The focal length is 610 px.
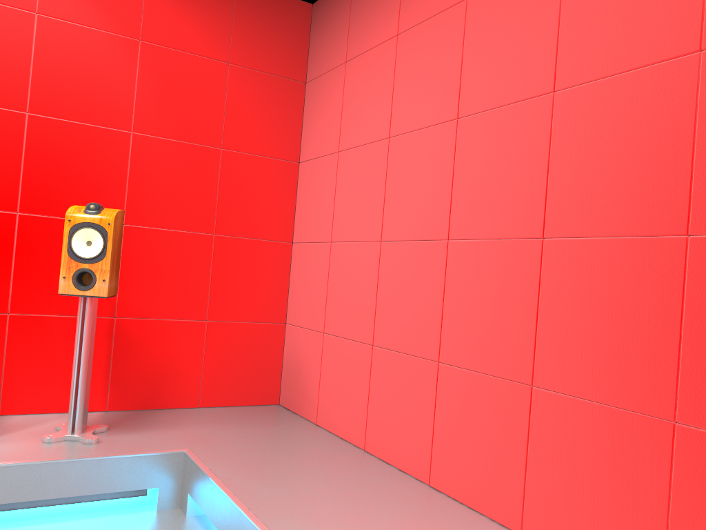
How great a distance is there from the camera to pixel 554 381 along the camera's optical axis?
198 cm

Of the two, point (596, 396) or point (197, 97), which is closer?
point (596, 396)

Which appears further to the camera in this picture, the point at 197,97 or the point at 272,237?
the point at 272,237

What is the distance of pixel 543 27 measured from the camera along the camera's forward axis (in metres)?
2.14

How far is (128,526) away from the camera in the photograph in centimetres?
245

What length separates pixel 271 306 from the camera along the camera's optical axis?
3.72 meters

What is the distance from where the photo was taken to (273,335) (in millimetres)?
3735

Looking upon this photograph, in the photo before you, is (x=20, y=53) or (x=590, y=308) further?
(x=20, y=53)

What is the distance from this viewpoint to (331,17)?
11.7ft

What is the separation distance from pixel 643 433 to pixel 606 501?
25 centimetres

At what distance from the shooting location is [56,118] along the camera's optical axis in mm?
3105

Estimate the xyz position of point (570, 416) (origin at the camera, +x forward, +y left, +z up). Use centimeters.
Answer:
(192, -68, -47)

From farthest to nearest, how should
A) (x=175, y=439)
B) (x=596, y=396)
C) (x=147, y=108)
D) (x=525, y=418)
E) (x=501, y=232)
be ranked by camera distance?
(x=147, y=108), (x=175, y=439), (x=501, y=232), (x=525, y=418), (x=596, y=396)

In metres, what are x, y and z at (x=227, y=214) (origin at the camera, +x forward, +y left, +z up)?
(3.57, 0.73, 0.29)

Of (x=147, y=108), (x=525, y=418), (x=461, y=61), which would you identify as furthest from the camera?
(x=147, y=108)

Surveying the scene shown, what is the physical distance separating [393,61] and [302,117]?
98 centimetres

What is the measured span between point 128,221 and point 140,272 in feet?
0.91

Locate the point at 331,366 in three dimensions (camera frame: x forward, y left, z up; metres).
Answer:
(3.25, 0.12, -0.54)

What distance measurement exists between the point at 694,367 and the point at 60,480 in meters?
2.29

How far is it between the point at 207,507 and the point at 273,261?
1.66 m

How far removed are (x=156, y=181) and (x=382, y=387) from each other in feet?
5.51

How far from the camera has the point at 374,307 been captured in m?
2.93

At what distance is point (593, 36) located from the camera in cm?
196
